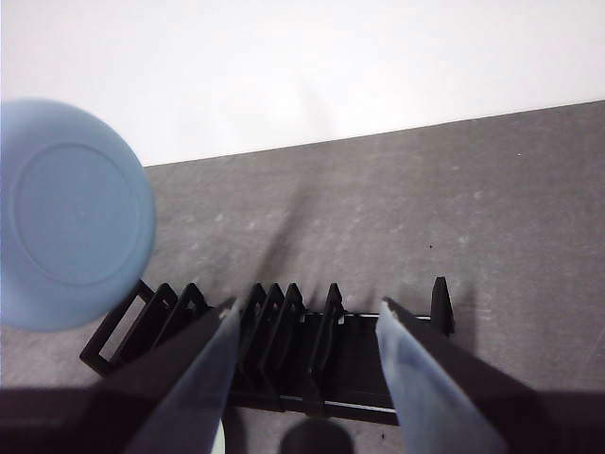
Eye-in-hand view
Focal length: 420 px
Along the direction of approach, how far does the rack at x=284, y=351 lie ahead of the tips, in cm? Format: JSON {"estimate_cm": 26.3}
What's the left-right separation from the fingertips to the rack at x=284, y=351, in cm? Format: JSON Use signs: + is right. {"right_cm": -2.7}
